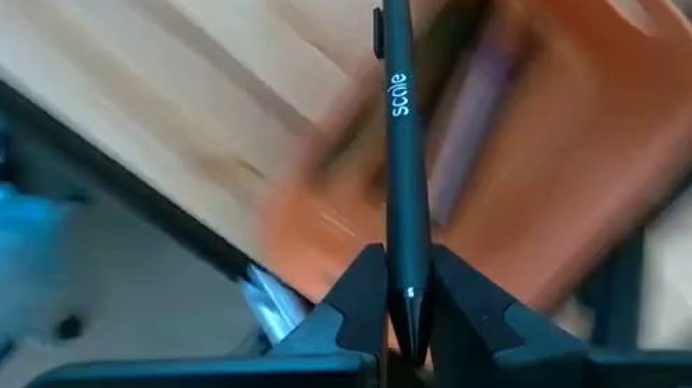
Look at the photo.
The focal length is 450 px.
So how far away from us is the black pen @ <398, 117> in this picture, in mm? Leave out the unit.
113
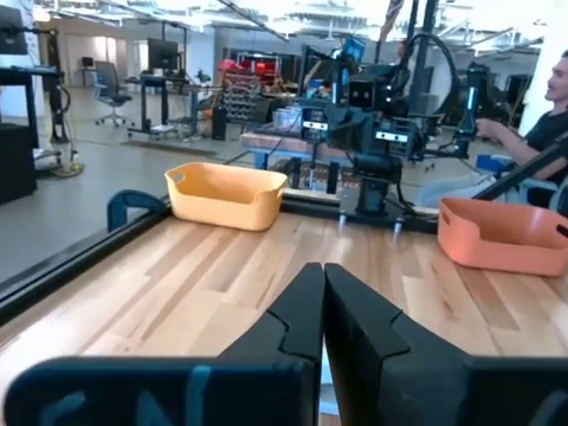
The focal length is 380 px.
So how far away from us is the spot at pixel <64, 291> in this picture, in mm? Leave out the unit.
441
